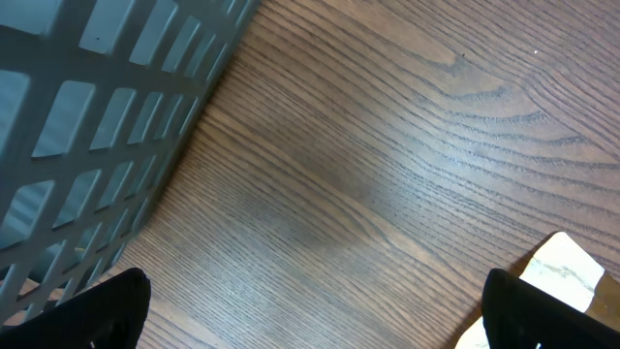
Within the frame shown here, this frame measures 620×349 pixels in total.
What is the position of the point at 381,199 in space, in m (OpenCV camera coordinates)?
(0.051, 0.017, 0.232)

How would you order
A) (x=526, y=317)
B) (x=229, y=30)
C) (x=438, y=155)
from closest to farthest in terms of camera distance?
(x=526, y=317)
(x=229, y=30)
(x=438, y=155)

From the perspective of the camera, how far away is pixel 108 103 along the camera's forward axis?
0.11 meters

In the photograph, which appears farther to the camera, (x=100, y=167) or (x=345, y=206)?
(x=345, y=206)

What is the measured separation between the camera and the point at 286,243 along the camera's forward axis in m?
0.24

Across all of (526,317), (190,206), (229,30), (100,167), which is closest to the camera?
(526,317)

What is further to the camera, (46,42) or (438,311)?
(438,311)

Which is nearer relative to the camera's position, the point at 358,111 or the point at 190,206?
the point at 358,111

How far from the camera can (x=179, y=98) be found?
163mm

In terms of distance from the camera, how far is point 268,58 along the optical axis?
228mm

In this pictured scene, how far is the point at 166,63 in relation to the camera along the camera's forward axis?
0.13 m

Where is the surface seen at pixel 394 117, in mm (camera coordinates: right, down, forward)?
(59, -41, 223)

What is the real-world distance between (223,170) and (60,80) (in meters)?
0.16

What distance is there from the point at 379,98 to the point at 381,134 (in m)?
0.03

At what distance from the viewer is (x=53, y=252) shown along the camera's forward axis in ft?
0.45

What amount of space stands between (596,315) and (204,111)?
0.32 m

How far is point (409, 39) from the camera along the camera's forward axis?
0.22 meters

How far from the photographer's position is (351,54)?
0.726 ft

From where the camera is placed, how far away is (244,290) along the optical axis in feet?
0.83

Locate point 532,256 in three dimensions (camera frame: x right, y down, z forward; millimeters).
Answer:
(159, 58, 224)

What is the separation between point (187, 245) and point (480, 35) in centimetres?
26.6

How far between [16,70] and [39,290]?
0.352ft

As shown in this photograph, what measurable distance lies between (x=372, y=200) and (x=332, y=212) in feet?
0.10
